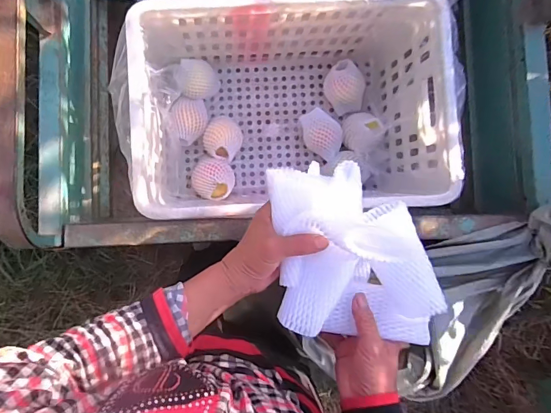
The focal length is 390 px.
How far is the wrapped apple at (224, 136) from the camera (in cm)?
89.7
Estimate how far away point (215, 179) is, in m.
0.833
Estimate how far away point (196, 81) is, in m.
0.856
